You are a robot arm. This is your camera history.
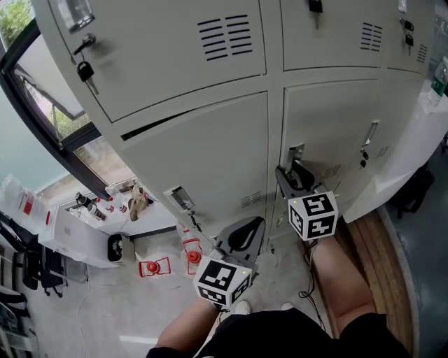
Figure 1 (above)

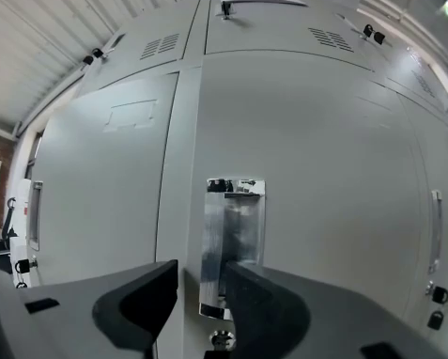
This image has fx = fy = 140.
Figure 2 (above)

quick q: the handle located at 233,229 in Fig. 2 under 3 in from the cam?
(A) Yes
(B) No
(B)
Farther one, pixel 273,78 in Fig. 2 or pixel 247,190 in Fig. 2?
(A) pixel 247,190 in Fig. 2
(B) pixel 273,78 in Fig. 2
(B)
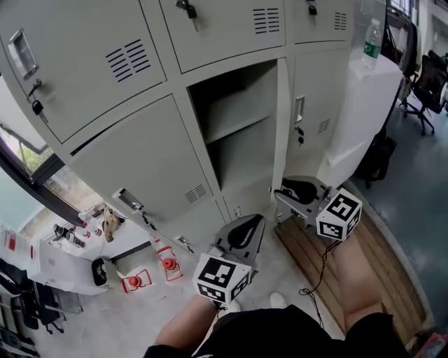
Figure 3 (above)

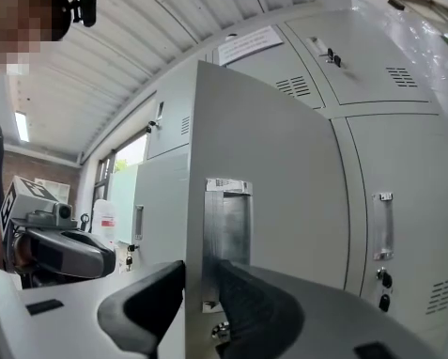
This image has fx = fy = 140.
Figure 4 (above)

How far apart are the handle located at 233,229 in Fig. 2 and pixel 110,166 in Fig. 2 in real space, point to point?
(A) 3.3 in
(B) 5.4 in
(B)
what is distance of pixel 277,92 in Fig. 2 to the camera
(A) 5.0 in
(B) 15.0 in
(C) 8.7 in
(A)
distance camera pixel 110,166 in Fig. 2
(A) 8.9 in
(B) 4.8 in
(B)
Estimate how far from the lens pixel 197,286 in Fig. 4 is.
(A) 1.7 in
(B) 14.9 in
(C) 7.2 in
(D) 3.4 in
(D)
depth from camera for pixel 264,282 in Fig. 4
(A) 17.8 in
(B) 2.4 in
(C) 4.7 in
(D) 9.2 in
(B)
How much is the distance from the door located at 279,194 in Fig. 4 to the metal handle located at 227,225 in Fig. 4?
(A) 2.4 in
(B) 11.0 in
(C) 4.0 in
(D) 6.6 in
(A)
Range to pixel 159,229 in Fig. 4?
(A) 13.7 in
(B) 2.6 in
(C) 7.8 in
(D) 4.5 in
(A)
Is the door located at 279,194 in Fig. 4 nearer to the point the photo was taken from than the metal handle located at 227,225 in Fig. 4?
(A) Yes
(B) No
(B)
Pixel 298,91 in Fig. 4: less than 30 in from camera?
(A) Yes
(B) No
(A)
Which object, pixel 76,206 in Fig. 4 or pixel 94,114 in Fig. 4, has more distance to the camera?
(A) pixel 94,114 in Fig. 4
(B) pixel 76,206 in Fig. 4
(B)
